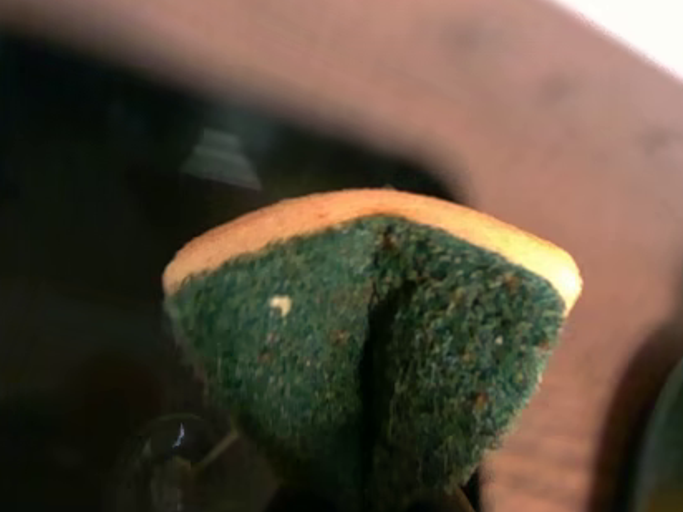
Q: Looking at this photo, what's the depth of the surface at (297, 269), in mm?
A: Depth: 66mm.
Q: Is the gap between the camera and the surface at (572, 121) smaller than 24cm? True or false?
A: false
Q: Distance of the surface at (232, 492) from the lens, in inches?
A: Roughly 7.1in.
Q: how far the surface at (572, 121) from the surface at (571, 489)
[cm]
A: It comes to 22.7cm.
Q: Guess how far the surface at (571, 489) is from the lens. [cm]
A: Around 26.1cm.
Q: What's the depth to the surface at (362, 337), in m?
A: Roughly 0.069m from the viewpoint.
